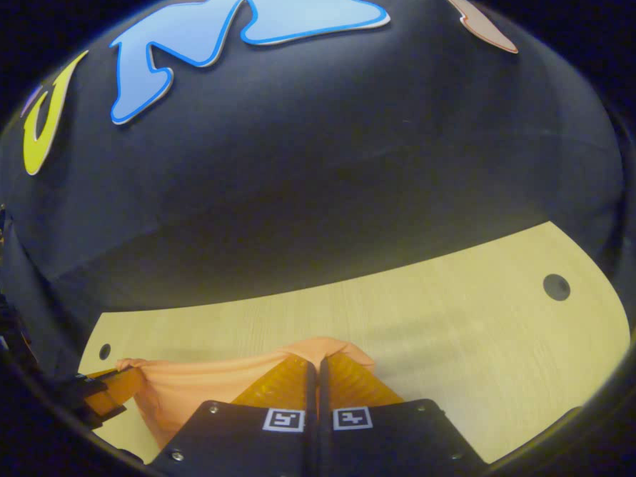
the depth at the spot at pixel <420, 328> (millimetres)?
=> 230
How far is the spot at pixel <179, 296> away from the spot at pixel <420, 328> (millimetres)?
=> 380
What is the depth value of the spot at pixel <223, 162> (millimetres)?
=> 213
What's the camera's distance to the spot at pixel <202, 138> (millimetres)?
=> 194
So how far away from us is the spot at pixel <430, 166> in this picture (millimetres)?
=> 228
